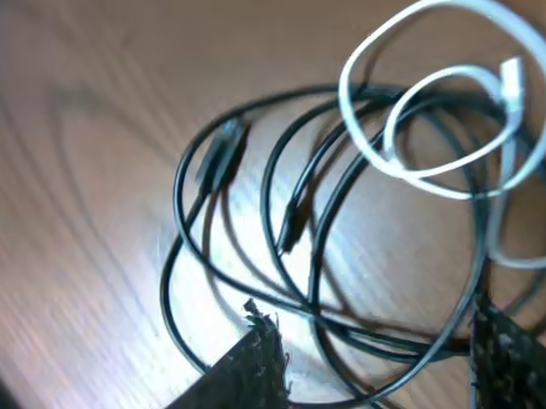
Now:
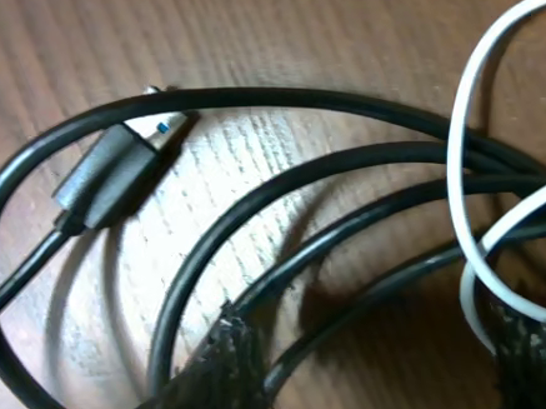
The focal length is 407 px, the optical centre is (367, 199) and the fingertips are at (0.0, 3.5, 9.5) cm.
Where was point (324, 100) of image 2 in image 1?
[303, 92]
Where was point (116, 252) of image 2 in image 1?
[227, 203]
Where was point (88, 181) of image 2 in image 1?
[209, 164]
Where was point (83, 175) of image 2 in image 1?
[207, 162]
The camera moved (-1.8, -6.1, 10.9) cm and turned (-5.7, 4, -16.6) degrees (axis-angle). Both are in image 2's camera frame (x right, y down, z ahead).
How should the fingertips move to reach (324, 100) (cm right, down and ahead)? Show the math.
Match in image 1: (303, 92)
Lens distortion: small
Without the rotation = (303, 92) rotated by (5.7, -4, 16.6) degrees = (312, 28)
Disparity in y = 28 - 100 = -72 px
Pixels from centre = 28 - 199 = -171 px
Depth = (focal length * move down - pixels from centre * move ahead) / disparity = (407 * (-6.1) - (-171) * 10.9) / (-72) = (-2482.7 - (-1863.9)) / (-72) = -618.8 / (-72) = 8.6 cm
Right of the camera = (x - centre x) * depth / focal length = (324 - 367) * 8.6 / 407 = -0.9 cm
Down from the camera = (y - centre y) * depth / focal length = (100 - 199) * 8.6 / 407 = -2.1 cm
From the fingertips = (right, down, depth) - fingertips = (-0.9, -2.1, 8.6) - (0.0, 3.5, 9.5) = (-0.9, -5.6, -0.9) cm
Between the fingers? no
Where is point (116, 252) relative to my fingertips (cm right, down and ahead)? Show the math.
Match in image 1: (227, 203)
Lens distortion: small
Without the rotation = (227, 203) rotated by (5.7, -4, 16.6) degrees = (204, 117)
Disparity in y = 117 - 252 = -135 px
Pixels from centre = 117 - 199 = -82 px
Depth = (focal length * move down - pixels from centre * move ahead) / disparity = (407 * (-6.1) - (-82) * 10.9) / (-135) = (-2482.7 - (-893.8)) / (-135) = -1588.9 / (-135) = 11.8 cm
Right of the camera = (x - centre x) * depth / focal length = (116 - 367) * 11.8 / 407 = -7.3 cm
Down from the camera = (y - centre y) * depth / focal length = (252 - 199) * 11.8 / 407 = 1.5 cm
From the fingertips = (right, down, depth) - fingertips = (-7.3, 1.5, 11.8) - (0.0, 3.5, 9.5) = (-7.3, -2.0, 2.3) cm
Between the fingers? no
